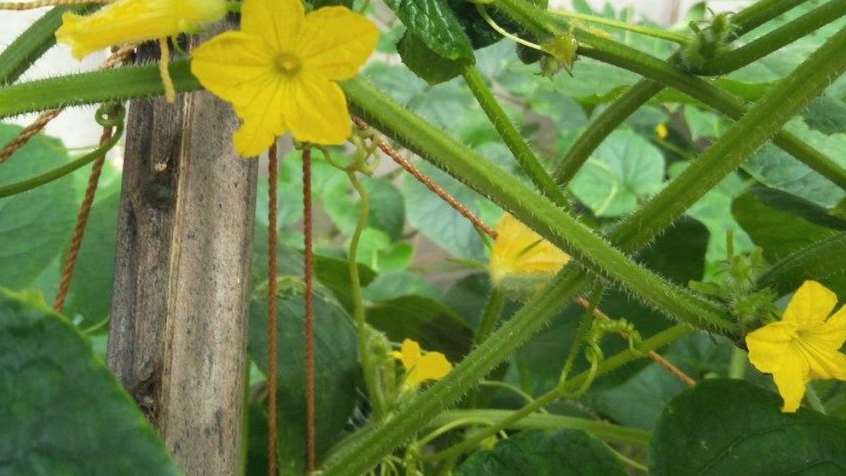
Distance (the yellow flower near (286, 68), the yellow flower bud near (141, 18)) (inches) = 2
